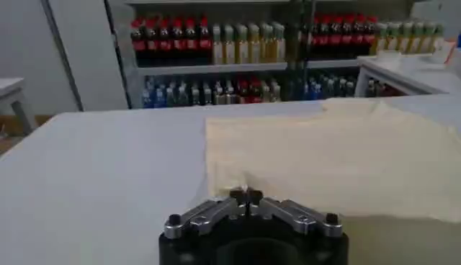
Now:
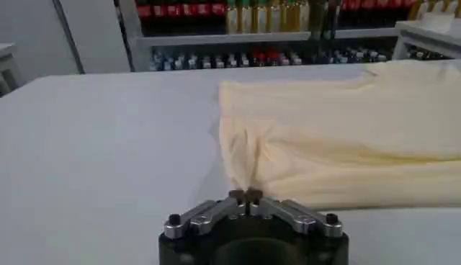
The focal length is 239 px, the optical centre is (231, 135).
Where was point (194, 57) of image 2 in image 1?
[184, 85]
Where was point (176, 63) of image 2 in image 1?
[168, 90]
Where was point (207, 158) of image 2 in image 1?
[195, 180]
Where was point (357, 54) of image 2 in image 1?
[329, 81]
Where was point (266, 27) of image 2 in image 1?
[248, 58]
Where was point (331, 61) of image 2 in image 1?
[306, 87]
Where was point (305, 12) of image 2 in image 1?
[281, 46]
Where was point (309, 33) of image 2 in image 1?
[286, 64]
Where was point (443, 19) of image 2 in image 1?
[392, 56]
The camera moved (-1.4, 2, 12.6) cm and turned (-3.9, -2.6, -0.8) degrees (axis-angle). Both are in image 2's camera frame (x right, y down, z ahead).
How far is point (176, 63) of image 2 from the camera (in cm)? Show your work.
In image 1: (168, 90)
Lens distortion: small
Corrected for the turn = (168, 90) rotated by (3.9, 2.6, 0.8) degrees = (179, 73)
Parallax in y = 73 - 63 = 10 px
Pixels from centre = 73 - 135 = -62 px
Depth = (focal length * move down - pixels from centre * move ahead) / parallax = (239 * 2 - (-62) * 12.6) / 10 = (478 - (-781.2)) / 10 = 1259.2 / 10 = 125.9 cm
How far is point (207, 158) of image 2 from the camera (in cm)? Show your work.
In image 1: (195, 180)
Lens distortion: small
Corrected for the turn = (195, 180) rotated by (3.9, 2.6, 0.8) degrees = (206, 163)
Parallax in y = 163 - 158 = 5 px, too small to triangulate
Depth by eye ~ 27.8 cm
